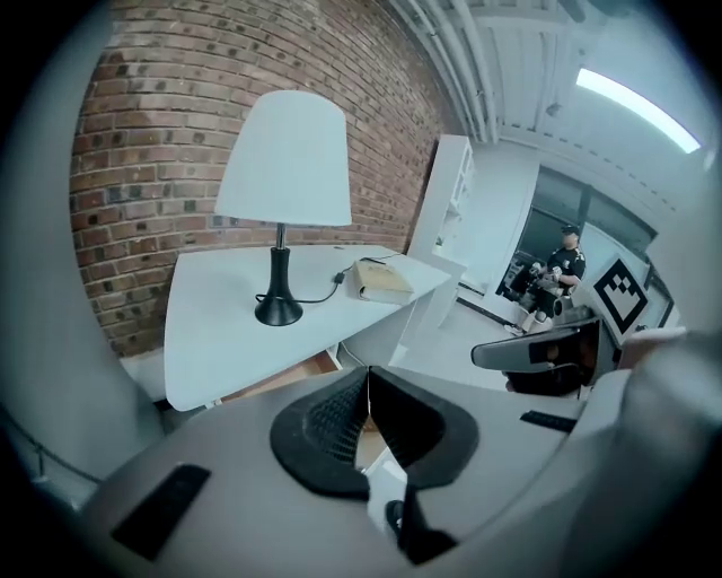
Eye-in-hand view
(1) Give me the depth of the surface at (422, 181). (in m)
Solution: Roughly 1.46 m from the viewpoint.
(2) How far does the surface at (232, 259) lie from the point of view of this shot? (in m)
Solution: Estimated at 0.51 m.
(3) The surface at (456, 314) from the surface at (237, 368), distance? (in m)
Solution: Roughly 2.55 m in a straight line.
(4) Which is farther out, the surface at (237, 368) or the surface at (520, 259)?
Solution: The more distant is the surface at (520, 259).
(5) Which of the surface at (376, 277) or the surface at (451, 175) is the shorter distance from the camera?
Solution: That's the surface at (376, 277).
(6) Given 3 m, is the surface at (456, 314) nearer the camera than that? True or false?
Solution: True.
